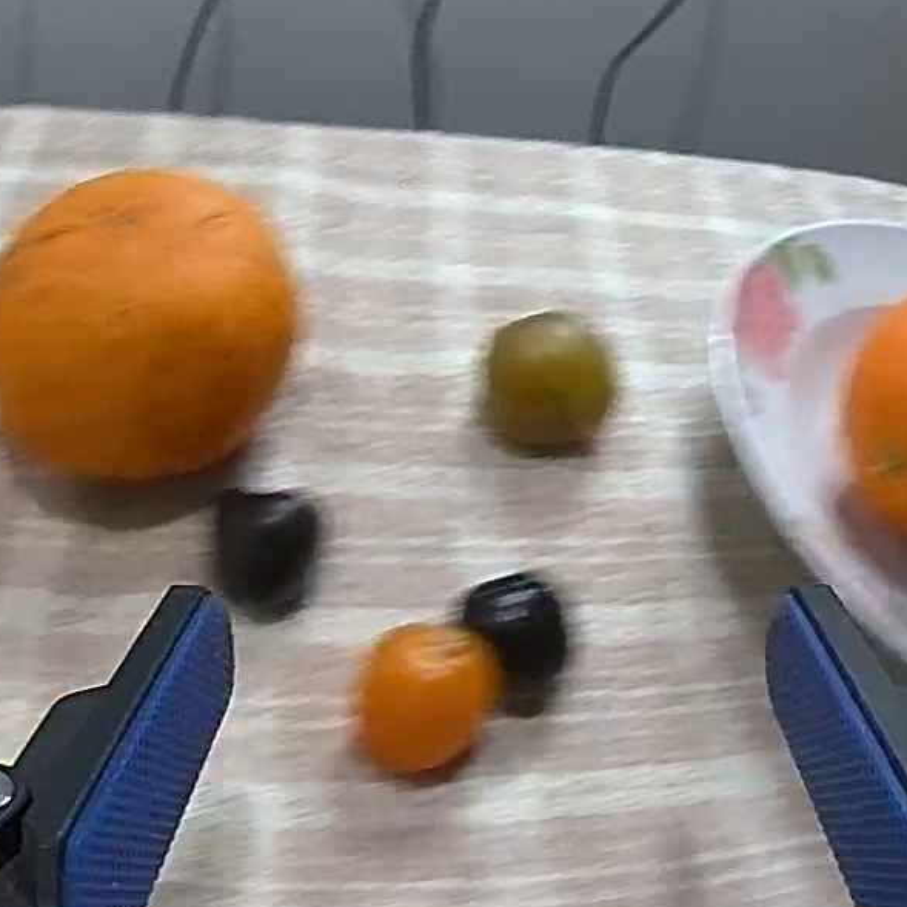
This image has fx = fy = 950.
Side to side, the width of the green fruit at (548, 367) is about 0.031 m.
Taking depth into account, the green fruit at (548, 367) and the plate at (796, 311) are 0.080 m apart.
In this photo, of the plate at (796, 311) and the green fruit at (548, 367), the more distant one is the plate.
